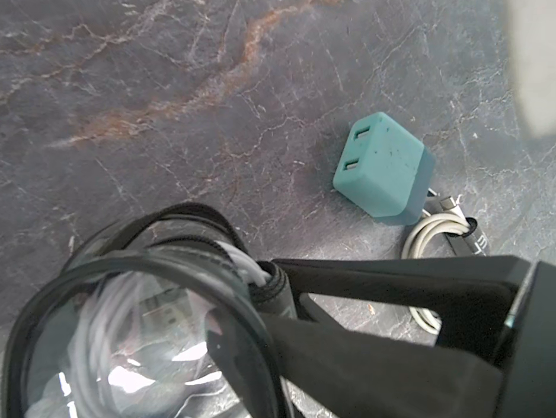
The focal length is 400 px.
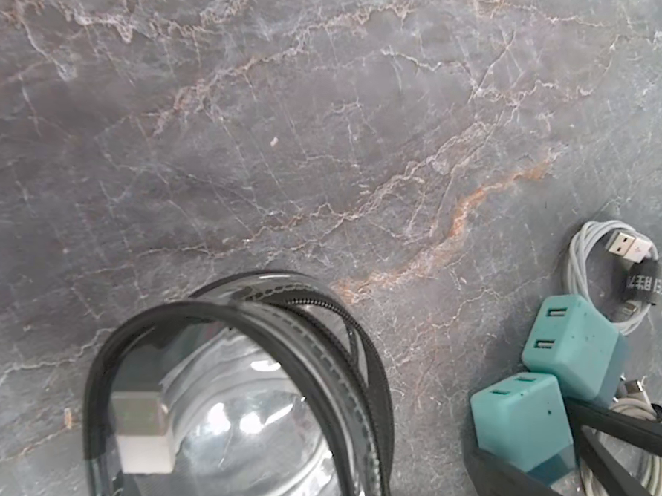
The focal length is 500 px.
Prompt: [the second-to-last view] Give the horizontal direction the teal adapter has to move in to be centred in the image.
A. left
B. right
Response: A.

